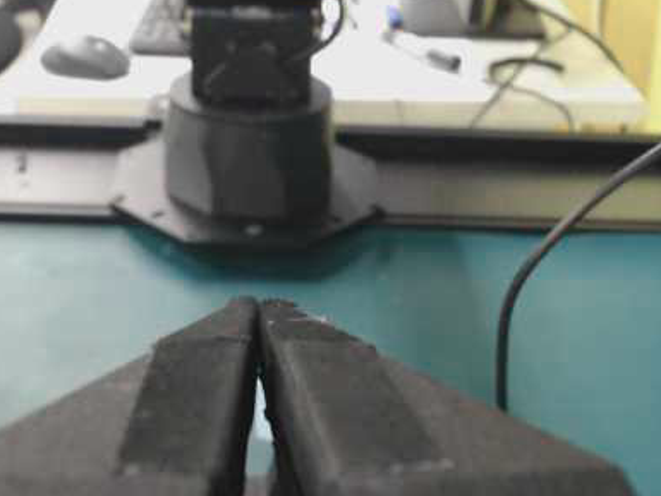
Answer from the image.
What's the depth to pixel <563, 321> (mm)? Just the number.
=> 676
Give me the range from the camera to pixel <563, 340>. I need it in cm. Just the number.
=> 65.6
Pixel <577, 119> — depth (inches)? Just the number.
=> 43.2
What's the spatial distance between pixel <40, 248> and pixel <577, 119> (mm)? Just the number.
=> 594
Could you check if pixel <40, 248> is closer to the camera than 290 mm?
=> no
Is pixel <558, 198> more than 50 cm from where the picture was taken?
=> yes
